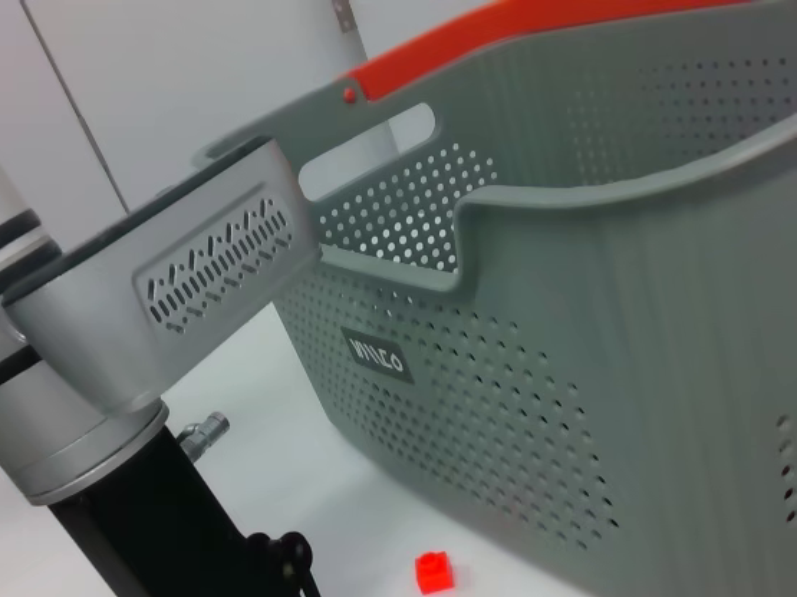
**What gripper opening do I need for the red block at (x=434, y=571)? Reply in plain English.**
It measures about 0.7 inches.

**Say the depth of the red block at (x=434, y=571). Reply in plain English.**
Around 16.0 inches.

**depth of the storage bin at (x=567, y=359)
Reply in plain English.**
Looks like 11.2 inches.

